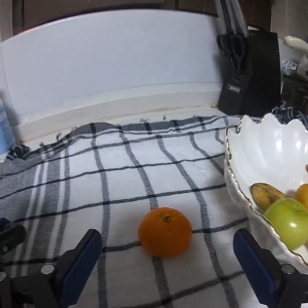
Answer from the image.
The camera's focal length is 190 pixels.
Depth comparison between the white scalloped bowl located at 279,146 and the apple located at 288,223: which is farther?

the white scalloped bowl

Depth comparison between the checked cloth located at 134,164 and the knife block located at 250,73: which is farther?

the knife block

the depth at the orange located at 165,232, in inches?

5.8 inches

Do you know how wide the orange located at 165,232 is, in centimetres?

4.8 centimetres

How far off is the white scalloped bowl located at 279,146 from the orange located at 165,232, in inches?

9.2 inches

